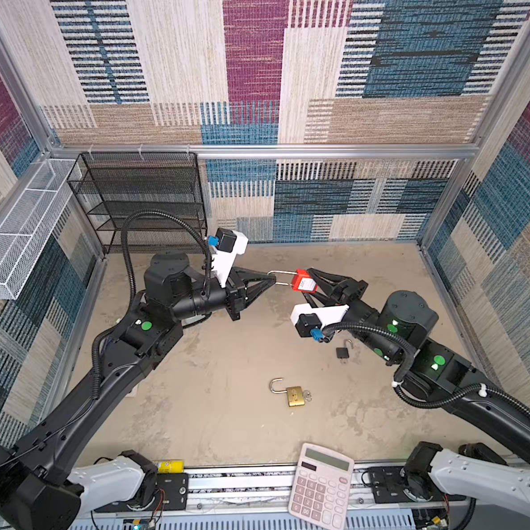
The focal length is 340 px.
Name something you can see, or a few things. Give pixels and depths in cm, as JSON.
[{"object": "small black padlock", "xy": [344, 352], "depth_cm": 95.3}, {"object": "black wire mesh shelf", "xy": [111, 185], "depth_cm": 106.2}]
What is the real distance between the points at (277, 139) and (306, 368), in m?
0.651
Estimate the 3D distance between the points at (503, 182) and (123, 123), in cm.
102.0
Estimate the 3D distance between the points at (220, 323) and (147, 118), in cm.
61.3
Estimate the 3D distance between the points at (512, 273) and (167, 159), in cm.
96.7
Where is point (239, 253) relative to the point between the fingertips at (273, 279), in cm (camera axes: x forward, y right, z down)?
-7.0, -6.1, -4.3
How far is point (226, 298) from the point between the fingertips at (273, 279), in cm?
10.4
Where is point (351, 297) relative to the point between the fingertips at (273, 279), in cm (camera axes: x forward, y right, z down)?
-6.7, 12.3, 2.9
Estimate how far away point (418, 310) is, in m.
0.477
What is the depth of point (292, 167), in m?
1.053
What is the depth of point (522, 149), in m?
0.831
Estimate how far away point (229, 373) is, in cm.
92.4
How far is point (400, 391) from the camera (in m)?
0.504
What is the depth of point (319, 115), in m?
0.923
